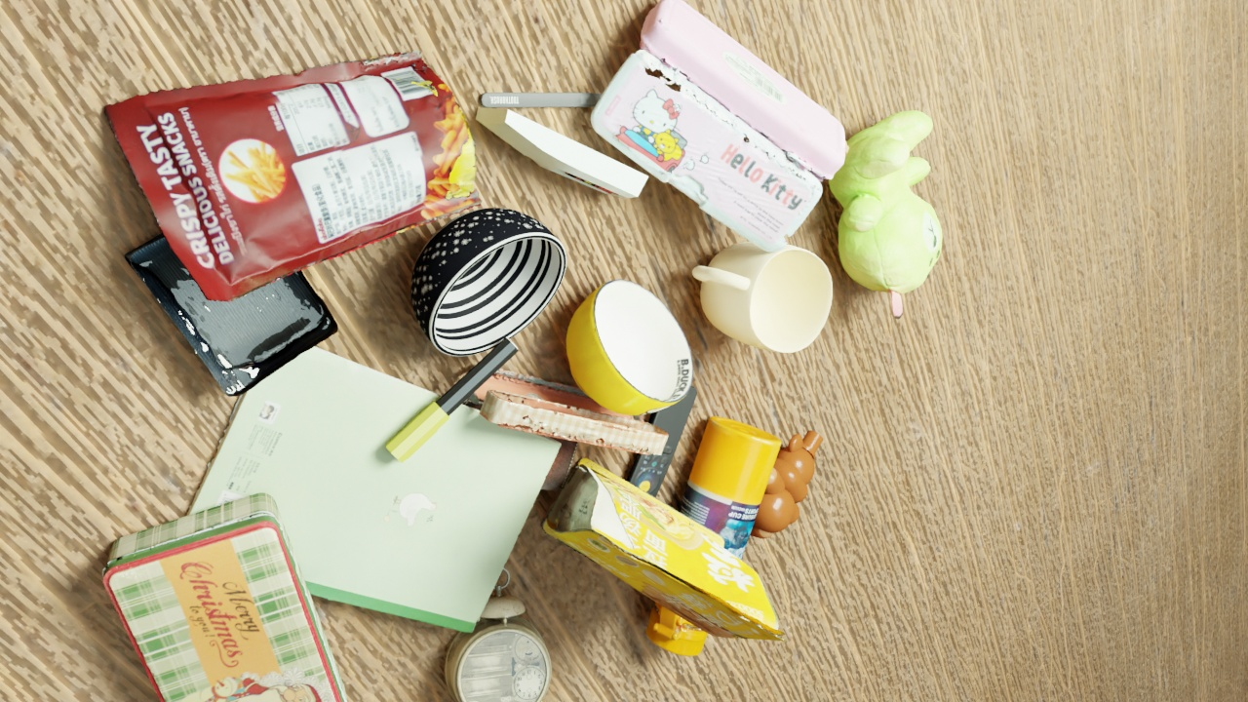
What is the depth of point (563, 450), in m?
0.757
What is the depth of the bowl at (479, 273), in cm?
67.1
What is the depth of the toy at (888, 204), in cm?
90.9
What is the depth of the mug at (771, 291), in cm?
82.2
